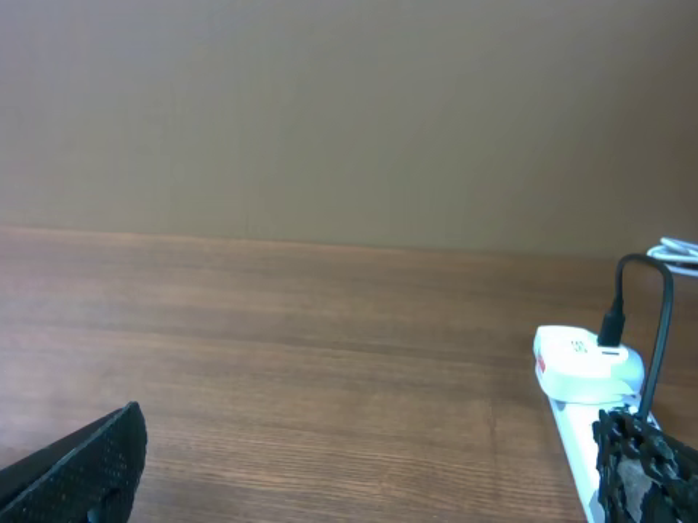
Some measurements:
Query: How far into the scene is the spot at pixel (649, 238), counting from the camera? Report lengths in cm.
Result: 58.4 cm.
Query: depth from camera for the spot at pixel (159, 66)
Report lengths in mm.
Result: 578 mm.
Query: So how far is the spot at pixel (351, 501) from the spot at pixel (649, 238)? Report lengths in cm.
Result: 51.6 cm.
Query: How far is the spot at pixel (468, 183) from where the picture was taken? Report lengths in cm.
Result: 58.6 cm.
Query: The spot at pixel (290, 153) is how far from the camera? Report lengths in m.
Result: 0.602 m.
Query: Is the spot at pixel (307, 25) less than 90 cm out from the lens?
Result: Yes.
